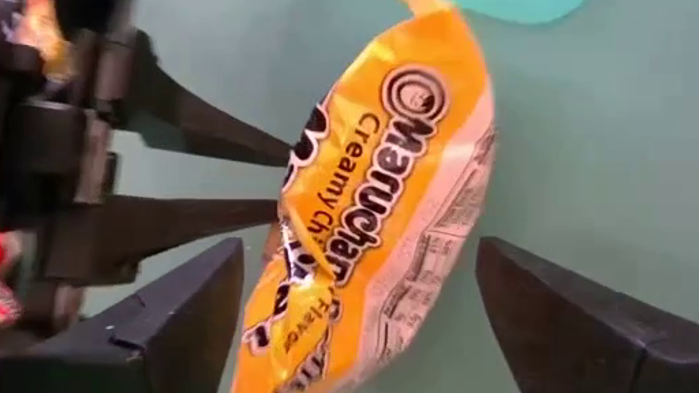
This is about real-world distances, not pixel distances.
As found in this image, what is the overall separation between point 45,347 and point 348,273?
0.06m

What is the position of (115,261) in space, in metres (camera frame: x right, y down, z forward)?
(-0.079, 0.022, 0.147)

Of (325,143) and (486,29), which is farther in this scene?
(486,29)

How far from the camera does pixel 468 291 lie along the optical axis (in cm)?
16.8

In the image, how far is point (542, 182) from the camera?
0.16 meters

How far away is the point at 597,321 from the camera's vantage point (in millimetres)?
70

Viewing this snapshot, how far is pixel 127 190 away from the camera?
0.34 m

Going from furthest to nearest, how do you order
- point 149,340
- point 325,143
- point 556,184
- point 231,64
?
point 231,64, point 556,184, point 325,143, point 149,340

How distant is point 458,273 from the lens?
172 mm

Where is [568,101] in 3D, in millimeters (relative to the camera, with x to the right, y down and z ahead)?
(78, -34, 160)

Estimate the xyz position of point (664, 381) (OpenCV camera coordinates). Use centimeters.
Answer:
(4.0, 2.4, 5.9)

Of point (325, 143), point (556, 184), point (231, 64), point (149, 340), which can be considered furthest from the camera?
point (231, 64)

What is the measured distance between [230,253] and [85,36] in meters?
0.12

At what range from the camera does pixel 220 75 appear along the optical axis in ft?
0.96

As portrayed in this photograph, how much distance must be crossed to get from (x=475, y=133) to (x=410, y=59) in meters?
0.02

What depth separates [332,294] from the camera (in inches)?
3.99

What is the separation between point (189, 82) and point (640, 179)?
0.919 feet

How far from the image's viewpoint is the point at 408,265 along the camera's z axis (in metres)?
0.10

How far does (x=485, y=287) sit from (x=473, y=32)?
0.12 metres

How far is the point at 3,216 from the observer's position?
13.9 centimetres

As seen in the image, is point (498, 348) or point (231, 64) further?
point (231, 64)

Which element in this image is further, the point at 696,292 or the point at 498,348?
the point at 498,348
